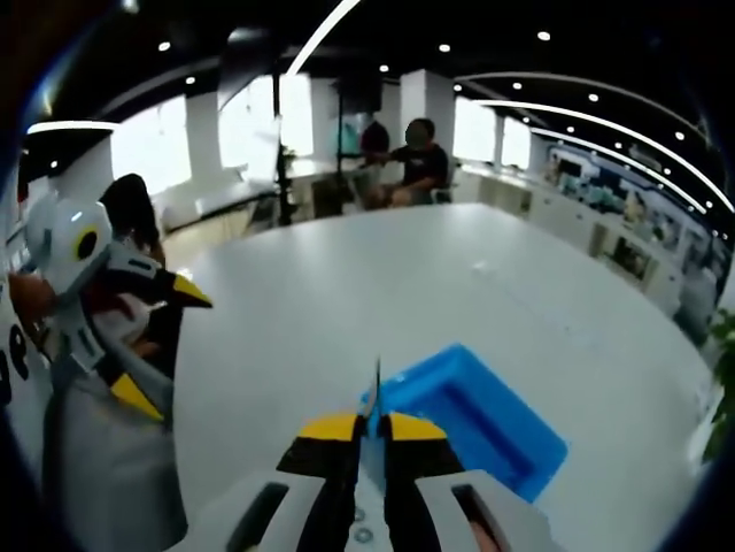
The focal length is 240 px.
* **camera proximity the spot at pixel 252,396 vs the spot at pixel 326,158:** spot at pixel 252,396
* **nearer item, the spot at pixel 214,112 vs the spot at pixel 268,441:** spot at pixel 268,441
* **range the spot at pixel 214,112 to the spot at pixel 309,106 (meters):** 1.46
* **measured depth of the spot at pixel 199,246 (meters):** 2.27
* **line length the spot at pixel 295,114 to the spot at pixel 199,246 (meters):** 2.32
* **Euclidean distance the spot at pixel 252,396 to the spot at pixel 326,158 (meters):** 3.78
